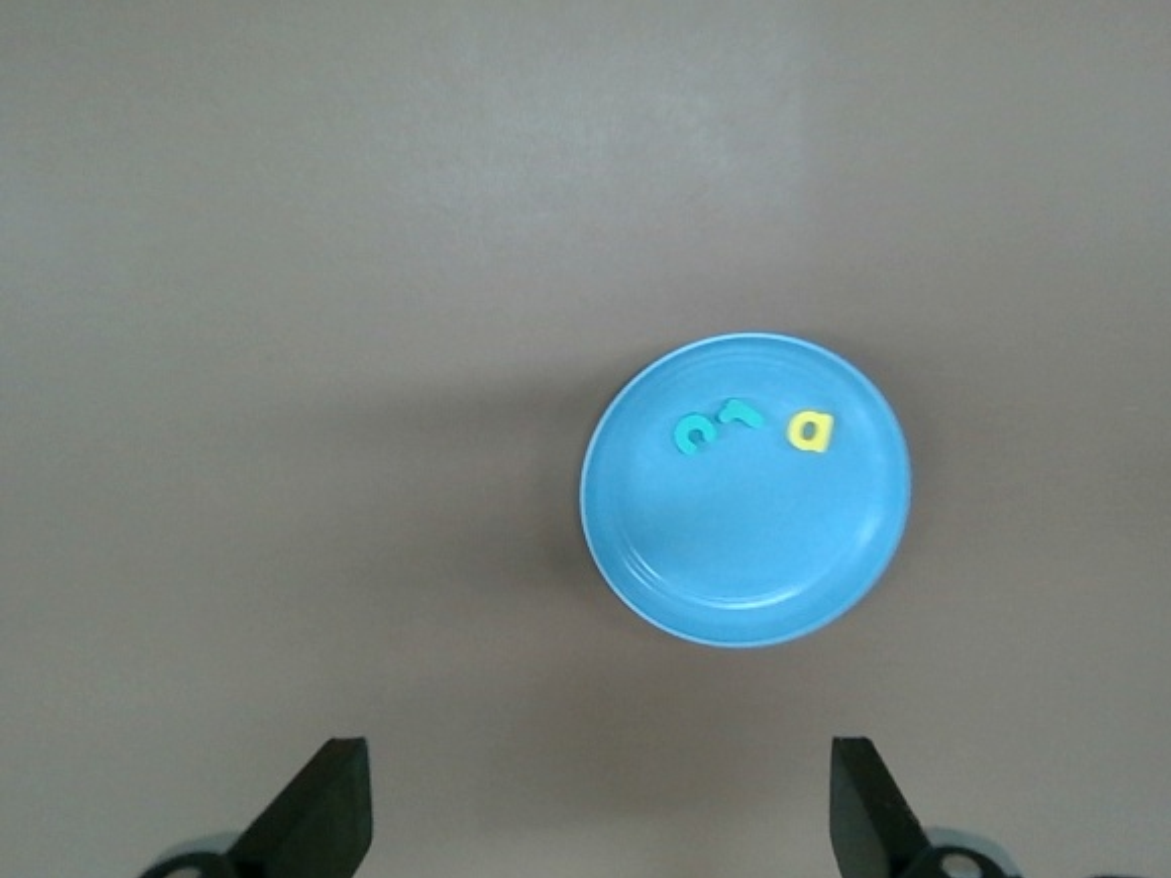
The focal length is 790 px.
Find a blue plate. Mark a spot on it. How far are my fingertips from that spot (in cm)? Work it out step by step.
Where the fingertips would meet: pixel (603, 754), depth ≈ 16.4 cm
Blue plate: pixel (748, 489), depth ≈ 48.4 cm
Forward = object depth - fingertip depth = 48.4 - 16.4 = 32.0 cm
Right of the fingertips ≈ 6.9 cm
Down from the fingertips ≈ -4.3 cm
Straight-line distance = √(forward² + right² + down²) = √(32.0² + 6.9² + (-4.3)²) = 33.0 cm
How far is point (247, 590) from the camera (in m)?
0.488
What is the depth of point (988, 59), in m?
0.435
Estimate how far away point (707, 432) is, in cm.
47.1
